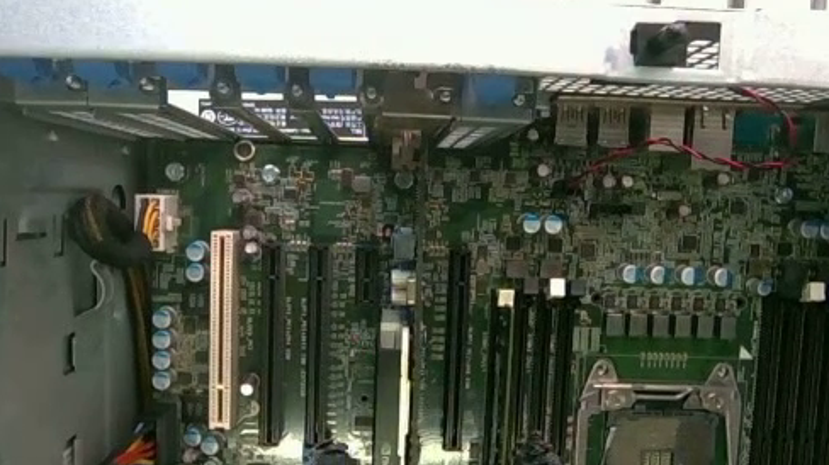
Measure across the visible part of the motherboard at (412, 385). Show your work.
True size ~ 27.4 cm
Endpoints: (169, 403), (774, 359)
Size in the image = sqrt((774 - 169)**2 + (403 - 359)**2) = 607 px
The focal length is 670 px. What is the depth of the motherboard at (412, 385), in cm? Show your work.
Depth = focal length * true size / size in the image = 670 * 27.4 / 607 = 30.2 cm
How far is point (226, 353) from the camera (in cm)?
28.6
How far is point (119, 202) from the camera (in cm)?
28.3
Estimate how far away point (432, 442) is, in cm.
30.3
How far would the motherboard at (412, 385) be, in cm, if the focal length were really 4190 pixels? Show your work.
Depth = focal length * true size / size in the image = 4190 * 27.4 / 607 = 189.1 cm
